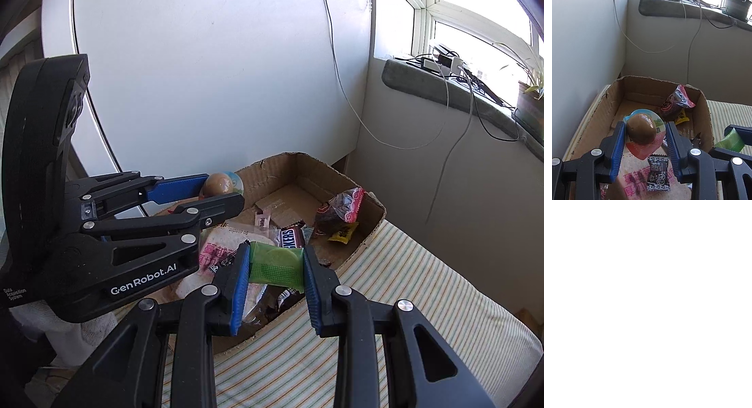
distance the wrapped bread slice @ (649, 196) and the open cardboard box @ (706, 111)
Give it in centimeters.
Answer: Approximately 15.8 cm.
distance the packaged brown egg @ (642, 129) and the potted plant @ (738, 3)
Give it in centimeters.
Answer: Approximately 68.3 cm.
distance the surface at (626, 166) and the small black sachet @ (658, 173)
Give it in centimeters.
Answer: Approximately 3.9 cm.
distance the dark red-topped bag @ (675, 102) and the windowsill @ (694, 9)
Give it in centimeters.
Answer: Approximately 44.8 cm.
